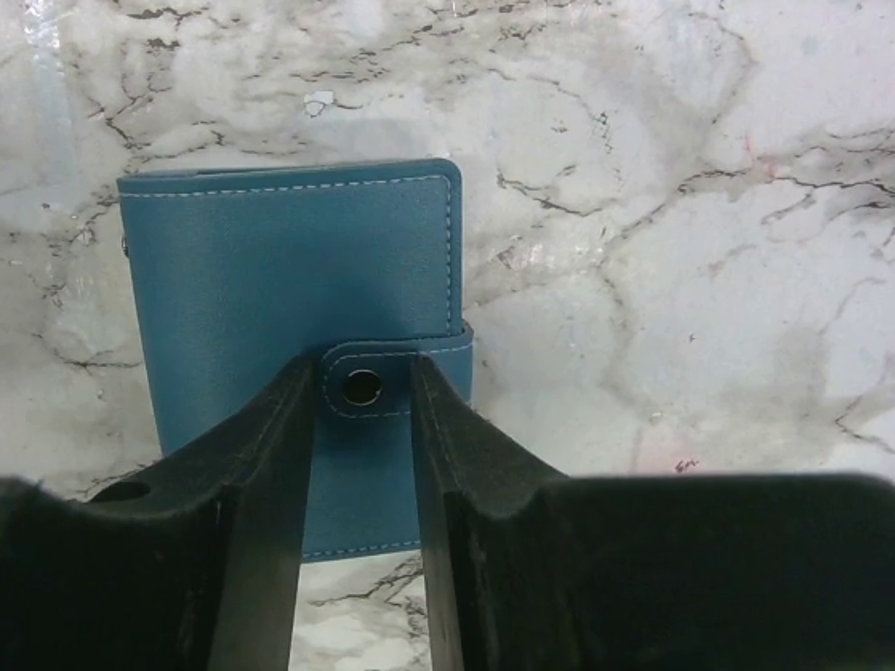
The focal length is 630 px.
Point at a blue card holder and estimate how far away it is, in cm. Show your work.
Pixel: (264, 266)
Edges: (148, 372), (471, 349)
Size in pixels = sqrt((471 - 148)^2 + (372 - 349)^2) = 324 px
Real size: about 7.8 cm
Depth = focal length * real size / size in pixels = 630 * 7.8 / 324 = 15.2 cm
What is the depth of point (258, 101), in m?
0.150
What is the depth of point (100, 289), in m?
0.162
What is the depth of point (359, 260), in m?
0.144
